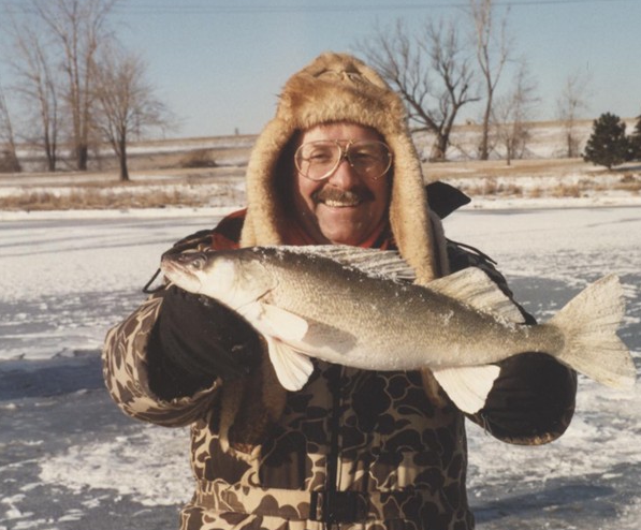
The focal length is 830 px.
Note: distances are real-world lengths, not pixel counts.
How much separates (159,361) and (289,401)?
321mm

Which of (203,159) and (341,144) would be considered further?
(203,159)

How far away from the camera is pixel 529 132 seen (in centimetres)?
2775

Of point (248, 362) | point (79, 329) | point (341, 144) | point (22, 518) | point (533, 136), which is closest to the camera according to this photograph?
point (248, 362)

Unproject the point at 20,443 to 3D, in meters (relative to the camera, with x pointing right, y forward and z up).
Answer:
(-1.45, 4.03, -0.87)

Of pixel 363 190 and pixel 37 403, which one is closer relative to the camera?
pixel 363 190

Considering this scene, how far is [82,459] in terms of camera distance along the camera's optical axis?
3818mm

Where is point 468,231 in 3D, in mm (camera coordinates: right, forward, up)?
(2282, 12675, 521)

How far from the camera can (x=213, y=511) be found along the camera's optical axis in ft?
6.20

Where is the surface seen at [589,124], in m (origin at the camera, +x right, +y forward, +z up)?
(9.58, 29.16, 4.98)

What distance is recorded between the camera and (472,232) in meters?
12.5

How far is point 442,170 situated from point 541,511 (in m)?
21.8

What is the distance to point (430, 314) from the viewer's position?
5.42ft

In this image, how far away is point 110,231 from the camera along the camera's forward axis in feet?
46.4

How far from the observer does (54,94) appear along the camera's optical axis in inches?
868

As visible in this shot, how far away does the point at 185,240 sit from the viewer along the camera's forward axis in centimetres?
201

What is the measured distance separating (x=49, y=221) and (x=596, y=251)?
10754mm

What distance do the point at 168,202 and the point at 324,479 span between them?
18.1 m

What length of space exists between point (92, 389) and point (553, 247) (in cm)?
729

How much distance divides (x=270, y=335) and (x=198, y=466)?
53 cm

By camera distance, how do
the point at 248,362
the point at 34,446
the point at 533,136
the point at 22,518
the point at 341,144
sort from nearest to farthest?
the point at 248,362
the point at 341,144
the point at 22,518
the point at 34,446
the point at 533,136

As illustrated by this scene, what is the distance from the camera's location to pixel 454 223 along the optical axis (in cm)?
1395

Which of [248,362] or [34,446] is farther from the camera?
[34,446]
